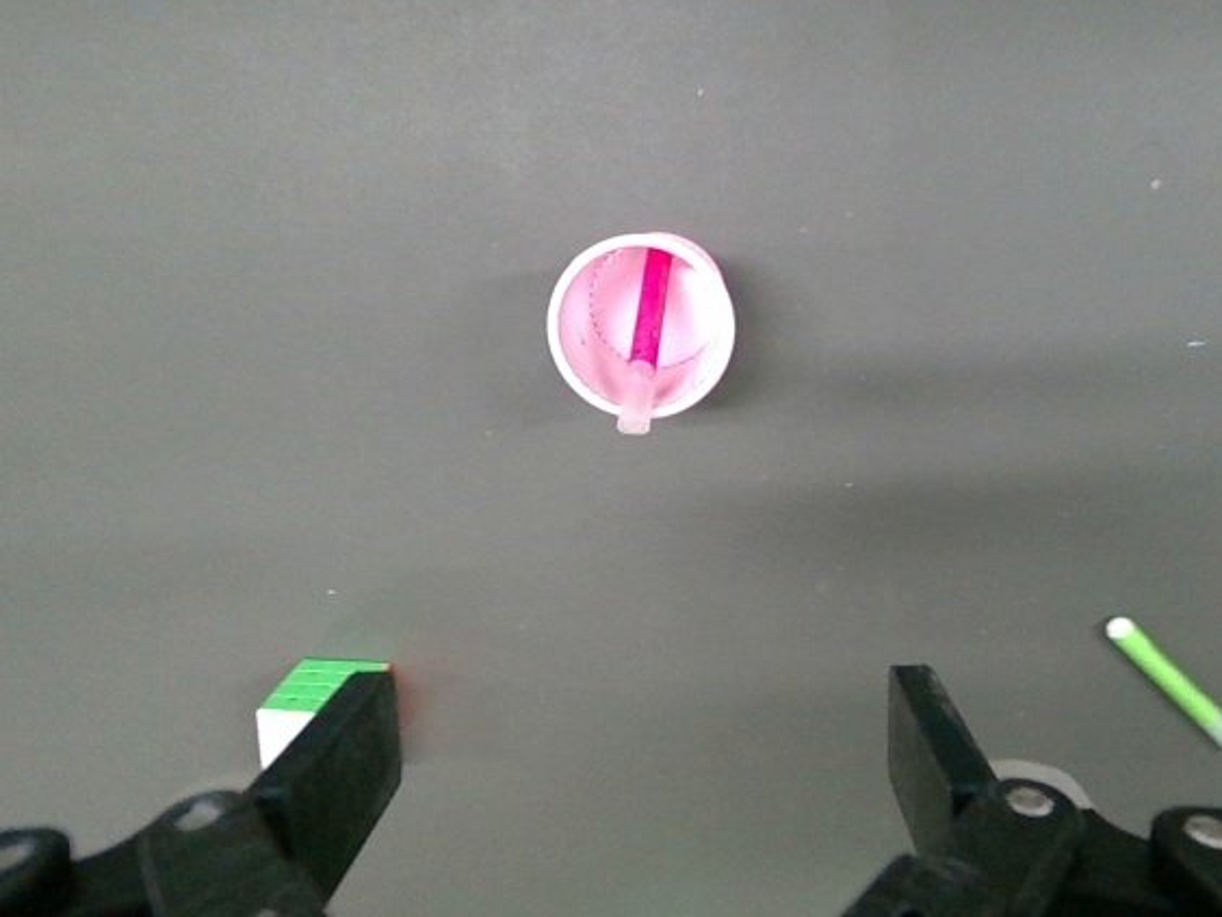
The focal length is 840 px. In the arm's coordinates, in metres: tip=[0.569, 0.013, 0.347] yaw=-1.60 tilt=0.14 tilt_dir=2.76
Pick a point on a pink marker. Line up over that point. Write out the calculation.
Pink marker: at (638, 395)
Going straight down, the gripper lands at: (711, 382)
Gap right in the picture: about -0.031 m
Gap up in the picture: about 0.013 m
Picture right, in the arm's axes = (cos(yaw), sin(yaw)) = (cos(-1.60), sin(-1.60)) = (-0.029, -1.000)
Picture up, in the arm's axes = (-sin(yaw), cos(yaw)) = (1.000, -0.029)
Move = gap right * picture right + gap up * picture up = -0.031 * (-0.029, -1.000) + 0.013 * (1.000, -0.029) = (0.014, 0.031) m
Goal = tip + move = (0.569, 0.013) + (0.014, 0.031) = (0.583, 0.044) m
Length of the move = sqrt(0.014^2 + 0.031^2) = 0.034 m
Lined up before moving (within 0.02 m)? 0.034 >= 0.02, so no
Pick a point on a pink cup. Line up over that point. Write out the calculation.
Pink cup: at (599, 319)
Going straight down, the gripper lands at: (711, 382)
Gap right in the picture: about -0.065 m
Gap up in the picture: about 0.040 m
Picture right, in the arm's axes = (cos(yaw), sin(yaw)) = (cos(-1.60), sin(-1.60)) = (-0.029, -1.000)
Picture up, in the arm's axes = (-sin(yaw), cos(yaw)) = (1.000, -0.029)
Move = gap right * picture right + gap up * picture up = -0.065 * (-0.029, -1.000) + 0.040 * (1.000, -0.029) = (0.042, 0.064) m
Goal = tip + move = (0.569, 0.013) + (0.042, 0.064) = (0.611, 0.077) m
Length of the move = sqrt(0.042^2 + 0.064^2) = 0.077 m
Lined up before moving (within 0.02 m)? 0.077 >= 0.02, so no
